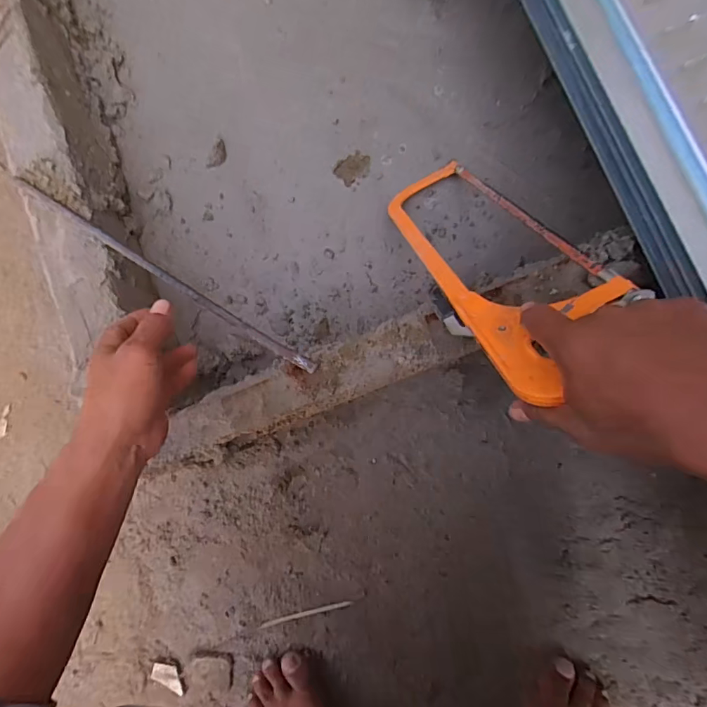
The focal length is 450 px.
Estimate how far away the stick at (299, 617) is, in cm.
59.2
